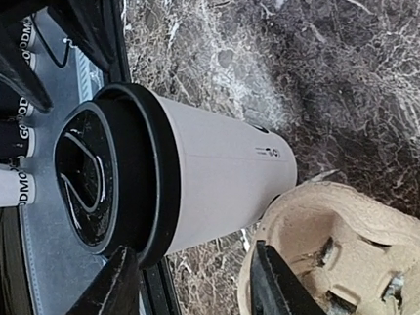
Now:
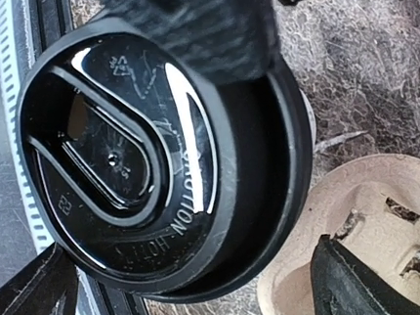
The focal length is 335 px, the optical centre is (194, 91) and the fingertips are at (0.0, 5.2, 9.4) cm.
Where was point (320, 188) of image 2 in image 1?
[269, 211]
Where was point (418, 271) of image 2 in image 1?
[394, 296]
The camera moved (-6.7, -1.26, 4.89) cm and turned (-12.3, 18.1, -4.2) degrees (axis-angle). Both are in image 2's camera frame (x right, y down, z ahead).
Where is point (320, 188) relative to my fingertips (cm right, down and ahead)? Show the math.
Same point in image 1: (269, 211)
Lens distortion: noticeable, but triangulation still works here
With the camera's turn undone = (269, 211) rotated by (12.3, -18.1, 4.2) degrees = (155, 134)
Parallax in x = 155 - 320 = -165 px
Pixels from centre = 155 - 194 = -39 px
Depth = (focal length * move right - pixels from centre * move ahead) / parallax = (335 * (-6.7) - (-39) * 4.89) / (-165) = (-2244.5 - (-190.71)) / (-165) = -2053.79 / (-165) = 12.4 cm
Right of the camera ~ 5.1 cm
Down from the camera ~ 3.9 cm
From the fingertips = (right, down, depth) - fingertips = (5.1, 3.9, 12.4) - (0.0, 5.2, 9.4) = (5.1, -1.3, 3.0) cm
Between the fingers? no
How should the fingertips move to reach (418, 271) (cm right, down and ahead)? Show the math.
Same point in image 1: (394, 296)
Lens distortion: too large to triangulate
Estimated depth ~ 13.0 cm
Right of the camera ~ 11.7 cm
Down from the camera ~ 9.4 cm
From the fingertips = (right, down, depth) - fingertips = (11.7, 9.4, 13.0) - (0.0, 5.2, 9.4) = (11.7, 4.2, 3.6) cm
Between the fingers? no
